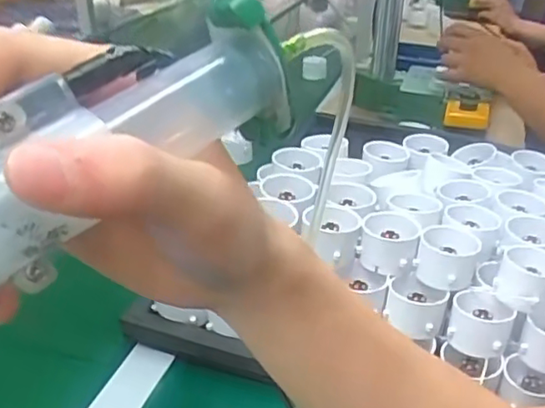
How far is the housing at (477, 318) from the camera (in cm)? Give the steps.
Edge pixels: (481, 287), (481, 358)
Physical span ≈ 5.8 cm
Span in pixels = 358 − 287 = 71 px
Focal length ≈ 610 px
Distance from the camera = focal length × physical span / span in pixels = 610 × 5.8 / 71 = 49.8 cm
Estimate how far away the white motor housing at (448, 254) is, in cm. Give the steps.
Edge pixels: (450, 225), (450, 291)
Physical span ≈ 5.6 cm
Span in pixels = 291 − 225 = 66 px
Distance from the camera = focal length × physical span / span in pixels = 610 × 5.6 / 66 = 51.8 cm
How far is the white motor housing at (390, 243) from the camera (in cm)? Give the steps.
Edge pixels: (388, 211), (388, 277)
Physical span ≈ 5.7 cm
Span in pixels = 277 − 211 = 66 px
Distance from the camera = focal length × physical span / span in pixels = 610 × 5.7 / 66 = 52.7 cm
